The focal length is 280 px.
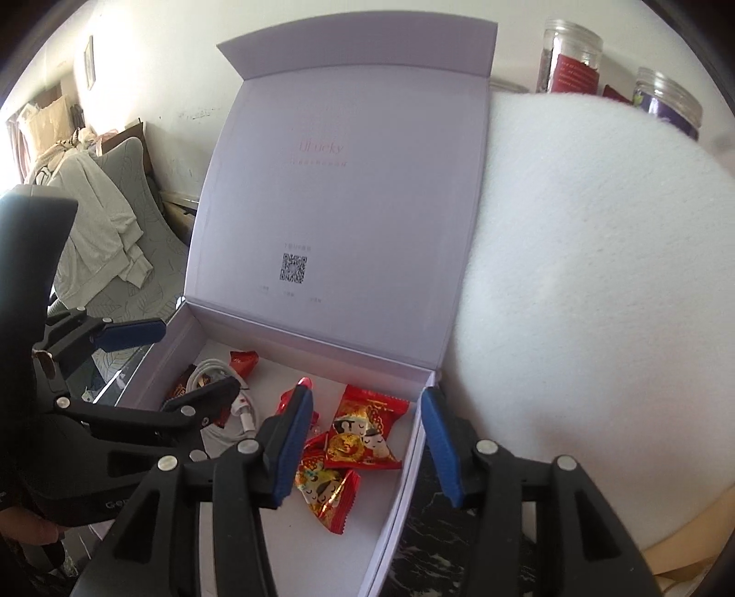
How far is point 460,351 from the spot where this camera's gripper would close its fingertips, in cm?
7.8

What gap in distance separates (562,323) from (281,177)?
0.681 feet

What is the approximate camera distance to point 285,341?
8.47 inches

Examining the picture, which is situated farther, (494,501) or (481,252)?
(481,252)

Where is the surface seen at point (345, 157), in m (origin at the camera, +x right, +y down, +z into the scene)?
(-0.016, -0.113, 0.178)

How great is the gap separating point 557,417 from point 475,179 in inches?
6.02

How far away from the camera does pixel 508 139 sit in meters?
0.139

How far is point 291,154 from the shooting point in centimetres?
18.5

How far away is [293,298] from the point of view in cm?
19.9

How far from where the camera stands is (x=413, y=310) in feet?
0.598

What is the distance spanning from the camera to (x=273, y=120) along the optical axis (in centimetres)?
18.5

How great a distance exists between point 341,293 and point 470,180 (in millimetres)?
116

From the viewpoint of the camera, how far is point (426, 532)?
164 millimetres

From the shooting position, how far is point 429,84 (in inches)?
6.17

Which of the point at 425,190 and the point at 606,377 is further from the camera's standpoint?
the point at 425,190

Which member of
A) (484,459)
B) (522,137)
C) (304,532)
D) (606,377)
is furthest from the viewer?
(304,532)

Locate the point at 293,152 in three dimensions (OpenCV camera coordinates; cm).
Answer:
(-5.6, -12.6, 18.5)

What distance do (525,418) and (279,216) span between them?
21.2cm

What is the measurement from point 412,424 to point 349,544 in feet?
0.352

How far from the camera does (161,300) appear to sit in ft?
2.212

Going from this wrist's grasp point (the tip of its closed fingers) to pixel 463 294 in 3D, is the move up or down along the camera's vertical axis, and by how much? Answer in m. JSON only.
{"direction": "up", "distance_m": 0.051}

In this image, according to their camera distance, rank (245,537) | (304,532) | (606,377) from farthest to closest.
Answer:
(304,532) → (606,377) → (245,537)

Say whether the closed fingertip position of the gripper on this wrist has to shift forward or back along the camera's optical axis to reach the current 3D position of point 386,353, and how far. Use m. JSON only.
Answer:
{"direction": "forward", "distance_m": 0.061}

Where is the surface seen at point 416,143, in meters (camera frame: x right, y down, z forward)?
(0.034, -0.120, 0.166)

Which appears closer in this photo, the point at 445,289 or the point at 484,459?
the point at 484,459

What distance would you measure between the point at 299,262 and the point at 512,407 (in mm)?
170

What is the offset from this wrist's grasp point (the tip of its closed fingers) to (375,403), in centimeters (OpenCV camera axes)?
(0.6, 3.0, 8.2)
